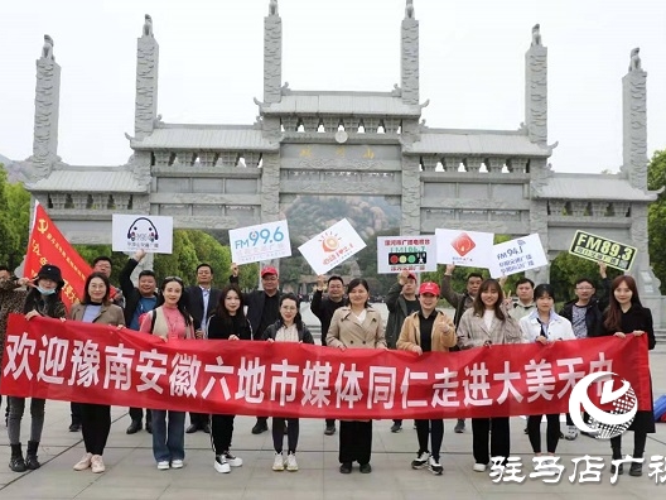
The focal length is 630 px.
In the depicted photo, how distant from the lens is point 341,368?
5621mm

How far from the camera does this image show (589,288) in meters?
6.58

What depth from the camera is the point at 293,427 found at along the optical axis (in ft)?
18.4

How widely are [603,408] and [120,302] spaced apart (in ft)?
17.4

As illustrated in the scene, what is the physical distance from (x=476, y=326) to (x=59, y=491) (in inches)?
144

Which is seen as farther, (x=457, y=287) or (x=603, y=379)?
(x=457, y=287)

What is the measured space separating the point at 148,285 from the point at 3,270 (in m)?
1.62

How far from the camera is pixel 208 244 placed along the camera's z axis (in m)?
57.8

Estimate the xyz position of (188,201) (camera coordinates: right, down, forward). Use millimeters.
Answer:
(-4820, -1620, 21181)

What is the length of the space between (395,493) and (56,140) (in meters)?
20.5

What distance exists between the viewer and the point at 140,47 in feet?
69.3

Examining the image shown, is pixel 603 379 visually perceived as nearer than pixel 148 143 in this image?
Yes

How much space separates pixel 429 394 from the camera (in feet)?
18.3

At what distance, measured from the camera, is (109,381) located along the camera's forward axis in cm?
561

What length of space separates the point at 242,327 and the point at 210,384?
62cm

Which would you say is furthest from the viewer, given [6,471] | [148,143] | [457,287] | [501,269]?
[457,287]

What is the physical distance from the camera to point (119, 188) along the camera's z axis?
2111 centimetres

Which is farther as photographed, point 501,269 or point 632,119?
point 632,119

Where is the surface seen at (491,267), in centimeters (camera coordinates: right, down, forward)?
(221, 24, 885)

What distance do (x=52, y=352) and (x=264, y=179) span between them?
51.7ft

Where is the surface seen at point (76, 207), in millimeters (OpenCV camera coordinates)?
(-8655, -1425, 21408)

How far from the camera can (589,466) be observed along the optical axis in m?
5.62

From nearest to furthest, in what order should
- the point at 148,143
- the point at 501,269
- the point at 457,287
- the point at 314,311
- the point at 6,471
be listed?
the point at 6,471, the point at 314,311, the point at 501,269, the point at 148,143, the point at 457,287
